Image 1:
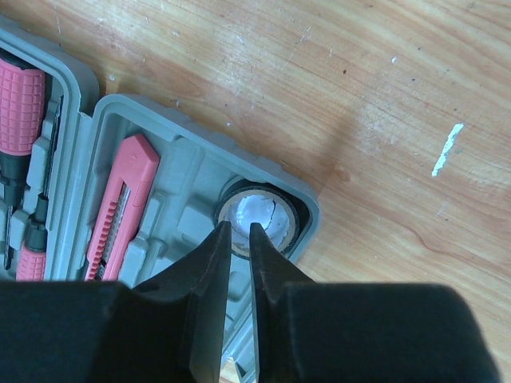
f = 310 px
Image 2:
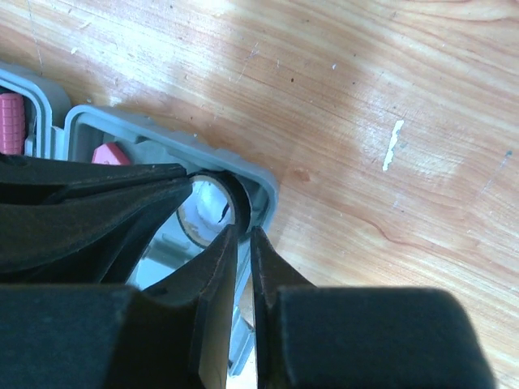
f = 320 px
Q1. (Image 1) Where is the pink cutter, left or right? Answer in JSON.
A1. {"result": "left"}

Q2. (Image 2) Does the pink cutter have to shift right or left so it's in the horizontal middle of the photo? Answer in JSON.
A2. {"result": "right"}

